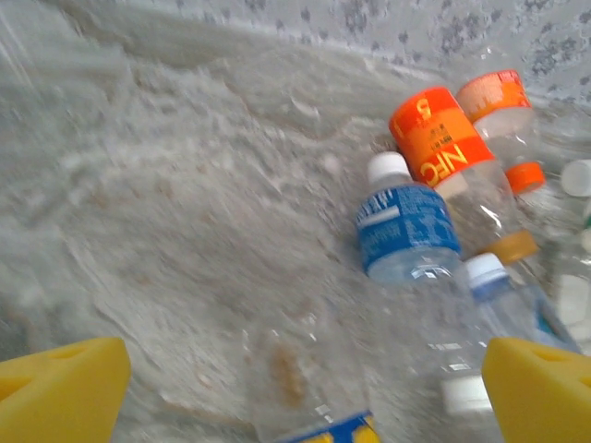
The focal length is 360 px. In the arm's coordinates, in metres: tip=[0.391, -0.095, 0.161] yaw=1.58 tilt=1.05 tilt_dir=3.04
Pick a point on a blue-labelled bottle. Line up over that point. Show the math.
Blue-labelled bottle: pixel (434, 341)
Where the gripper would land: (260, 416)
Offset right in the image ≈ 0.107 m
Offset up in the image ≈ 0.043 m
Image right, in the arm's axes = (cos(yaw), sin(yaw)) = (cos(1.58), sin(1.58)) = (-0.009, 1.000)
Image up, in the arm's axes = (-sin(yaw), cos(yaw)) = (-1.000, -0.009)
Move = offset right × image right + offset up × image up = 0.107 × (-0.009, 1.000) + 0.043 × (-1.000, -0.009) = (-0.044, 0.107) m
Target = tip + move = (0.391, -0.095) + (-0.044, 0.107) = (0.347, 0.012) m
Distance to move = √((-0.044)² + 0.107²) = 0.116 m
Already lined up (within 0.02 m)? 0.116 ≥ 0.02, so no
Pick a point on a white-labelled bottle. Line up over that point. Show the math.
White-labelled bottle: pixel (491, 96)
Where the gripper would land: (260, 416)
Offset right in the image ≈ 0.191 m
Offset up in the image ≈ 0.259 m
Image right, in the arm's axes = (cos(yaw), sin(yaw)) = (cos(1.58), sin(1.58)) = (-0.009, 1.000)
Image up, in the arm's axes = (-sin(yaw), cos(yaw)) = (-1.000, -0.009)
Move = offset right × image right + offset up × image up = 0.191 × (-0.009, 1.000) + 0.259 × (-1.000, -0.009) = (-0.261, 0.189) m
Target = tip + move = (0.391, -0.095) + (-0.261, 0.189) = (0.130, 0.094) m
Distance to move = √((-0.261)² + 0.189²) = 0.322 m
Already lined up (within 0.02 m)? 0.322 ≥ 0.02, so no
